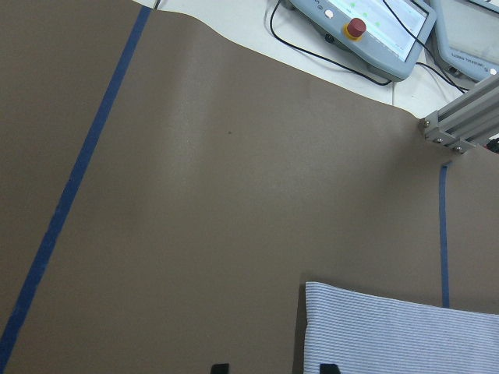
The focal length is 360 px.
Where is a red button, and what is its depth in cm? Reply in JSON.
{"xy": [355, 27], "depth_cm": 58.0}
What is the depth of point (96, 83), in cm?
34.1
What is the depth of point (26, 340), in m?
0.259
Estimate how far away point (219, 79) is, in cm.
39.1
